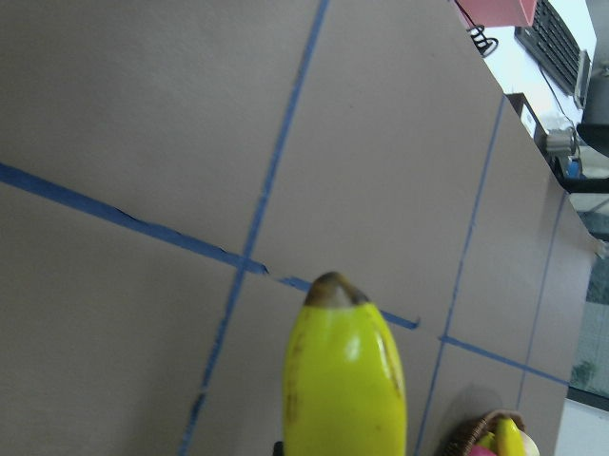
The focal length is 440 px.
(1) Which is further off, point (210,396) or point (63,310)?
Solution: point (210,396)
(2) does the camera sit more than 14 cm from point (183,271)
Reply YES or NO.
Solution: YES
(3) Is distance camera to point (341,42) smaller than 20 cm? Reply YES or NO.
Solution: NO
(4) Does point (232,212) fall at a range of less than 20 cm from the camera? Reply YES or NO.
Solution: NO
